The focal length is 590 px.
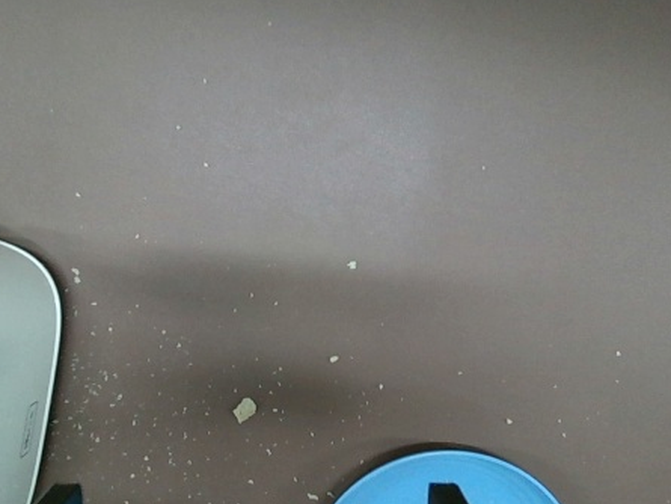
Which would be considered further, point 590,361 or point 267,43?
point 590,361

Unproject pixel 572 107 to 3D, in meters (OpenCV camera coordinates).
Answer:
(0.162, -0.099, 0.417)

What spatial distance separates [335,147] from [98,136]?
0.165 metres

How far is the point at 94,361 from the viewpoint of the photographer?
1.352ft

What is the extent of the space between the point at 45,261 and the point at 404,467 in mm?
298

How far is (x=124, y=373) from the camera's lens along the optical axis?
1.358 ft

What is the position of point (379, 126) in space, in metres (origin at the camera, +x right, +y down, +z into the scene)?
(0.029, -0.087, 0.410)

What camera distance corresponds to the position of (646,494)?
1.450 ft

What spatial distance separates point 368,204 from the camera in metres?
0.414

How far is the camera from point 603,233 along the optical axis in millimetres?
425

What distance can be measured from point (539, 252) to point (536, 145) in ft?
0.245

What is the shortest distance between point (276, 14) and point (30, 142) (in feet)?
0.633

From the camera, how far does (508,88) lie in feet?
1.355

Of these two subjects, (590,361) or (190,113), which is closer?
(190,113)

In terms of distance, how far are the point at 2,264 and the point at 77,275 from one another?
59 mm

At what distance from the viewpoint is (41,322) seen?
0.369 m

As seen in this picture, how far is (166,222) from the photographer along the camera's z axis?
0.407 m

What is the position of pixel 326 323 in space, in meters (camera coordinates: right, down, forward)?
(-0.007, 0.052, 0.419)

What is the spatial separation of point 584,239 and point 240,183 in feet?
0.805

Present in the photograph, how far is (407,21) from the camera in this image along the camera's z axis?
1.331 ft
